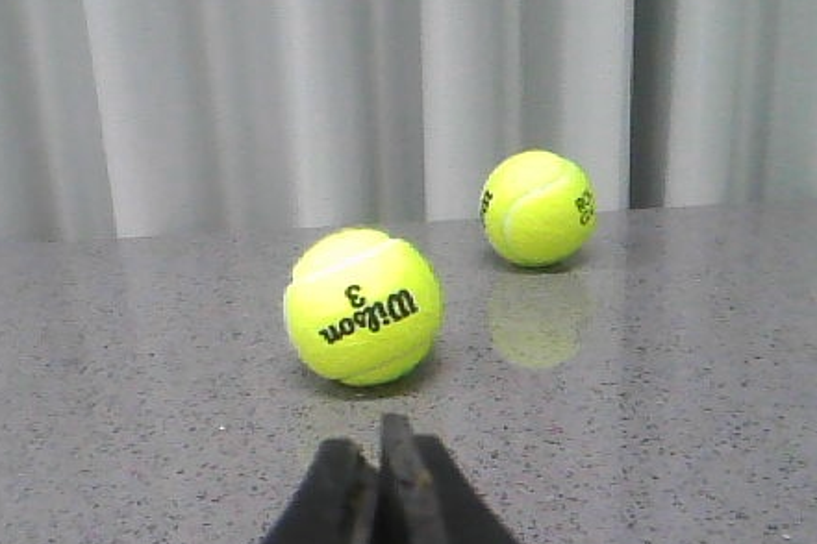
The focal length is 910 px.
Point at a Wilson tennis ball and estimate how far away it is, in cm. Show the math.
Pixel: (536, 197)
Endpoints: (538, 150), (538, 265)
Size in pixels = 265 - 150 = 115 px
True size ≈ 6.7 cm
Distance = focal length × true size / size in pixels = 910 × 6.7 / 115 = 53.0 cm
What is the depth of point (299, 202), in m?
0.667
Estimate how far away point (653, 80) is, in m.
0.653
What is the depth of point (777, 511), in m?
0.289
